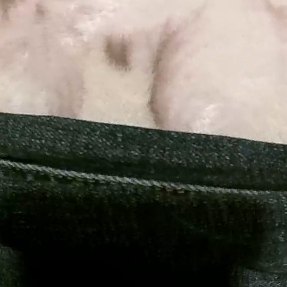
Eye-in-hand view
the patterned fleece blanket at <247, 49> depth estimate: 8.9cm
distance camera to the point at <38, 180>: 9.3cm
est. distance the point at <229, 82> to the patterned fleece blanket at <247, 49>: 1.4cm
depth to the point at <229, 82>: 8.9cm
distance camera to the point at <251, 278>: 8.5cm
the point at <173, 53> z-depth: 9.3cm
